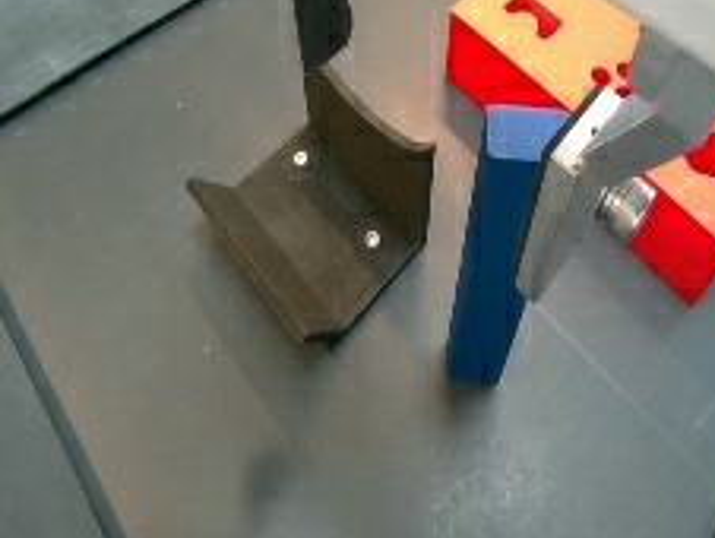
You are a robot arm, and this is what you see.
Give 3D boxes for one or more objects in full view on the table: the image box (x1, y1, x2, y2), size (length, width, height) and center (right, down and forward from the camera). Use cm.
- blue rectangular block: [446, 104, 566, 386]; [3.3, 2.3, 15.0]; [6.5, 0.0, 24.0] cm
- black metal bracket: [187, 70, 433, 342]; [11.9, 10.5, 6.1]; [-3.2, -3.7, 32.1] cm

